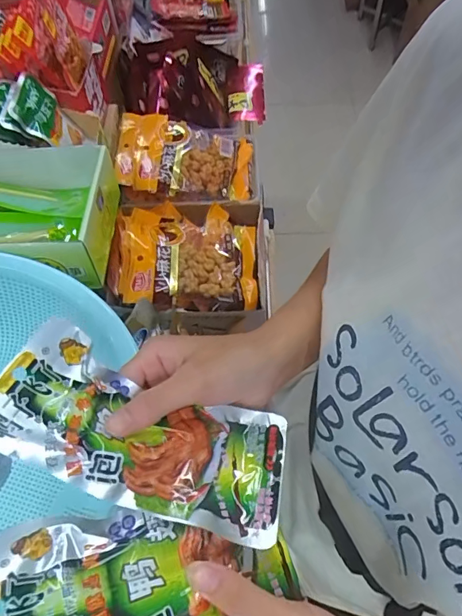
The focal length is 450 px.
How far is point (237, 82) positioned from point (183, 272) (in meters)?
0.391

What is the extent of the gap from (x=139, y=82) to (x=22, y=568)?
2.424 ft

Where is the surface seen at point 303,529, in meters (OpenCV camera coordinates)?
(0.068, 0.208, 0.417)

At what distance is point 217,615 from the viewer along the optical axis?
247mm

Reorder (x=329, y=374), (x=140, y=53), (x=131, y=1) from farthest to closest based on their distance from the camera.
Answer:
(x=131, y=1) → (x=140, y=53) → (x=329, y=374)

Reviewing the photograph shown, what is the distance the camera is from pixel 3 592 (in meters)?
0.219

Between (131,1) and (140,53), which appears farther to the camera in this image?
(131,1)

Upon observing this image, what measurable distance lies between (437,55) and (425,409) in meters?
0.182

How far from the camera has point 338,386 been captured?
0.293m

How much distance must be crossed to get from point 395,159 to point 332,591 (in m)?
0.396

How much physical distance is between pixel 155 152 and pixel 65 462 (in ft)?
1.499

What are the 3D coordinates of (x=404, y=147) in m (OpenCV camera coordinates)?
(0.100, -0.092, 0.258)

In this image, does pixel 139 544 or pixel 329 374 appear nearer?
pixel 139 544

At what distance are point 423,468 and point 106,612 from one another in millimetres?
185

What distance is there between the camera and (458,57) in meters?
0.219

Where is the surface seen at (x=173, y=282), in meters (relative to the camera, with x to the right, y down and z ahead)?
(-0.067, -0.029, 0.514)

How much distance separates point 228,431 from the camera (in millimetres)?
303

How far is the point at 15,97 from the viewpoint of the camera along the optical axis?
1.610ft

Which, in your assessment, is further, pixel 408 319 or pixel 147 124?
pixel 147 124

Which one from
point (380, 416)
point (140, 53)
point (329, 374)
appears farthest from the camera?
point (140, 53)

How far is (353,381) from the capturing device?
279mm

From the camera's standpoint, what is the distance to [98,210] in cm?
45.3

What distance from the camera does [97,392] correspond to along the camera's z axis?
27.6 cm
